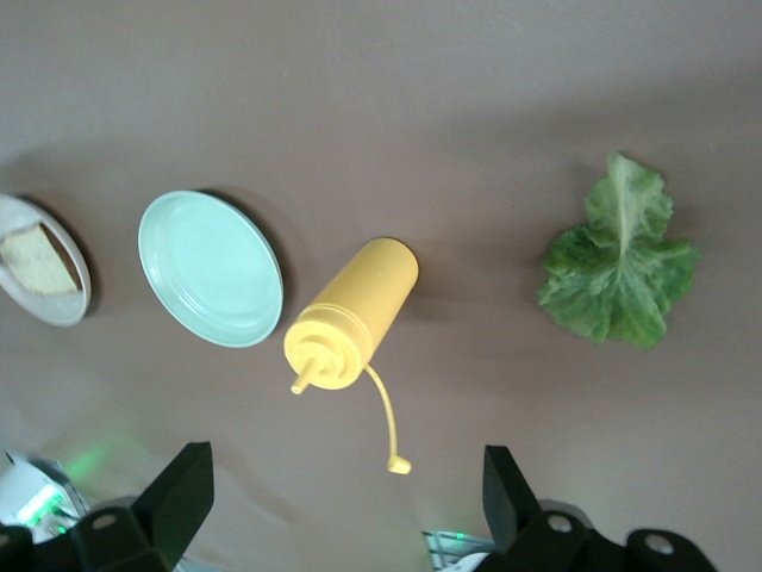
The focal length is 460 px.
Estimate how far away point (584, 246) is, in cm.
39.5
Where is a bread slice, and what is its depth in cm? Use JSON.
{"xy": [38, 261], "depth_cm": 65.7}
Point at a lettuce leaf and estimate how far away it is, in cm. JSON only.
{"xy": [617, 274], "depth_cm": 38.3}
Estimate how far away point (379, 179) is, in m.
0.436
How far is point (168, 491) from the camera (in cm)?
11.9
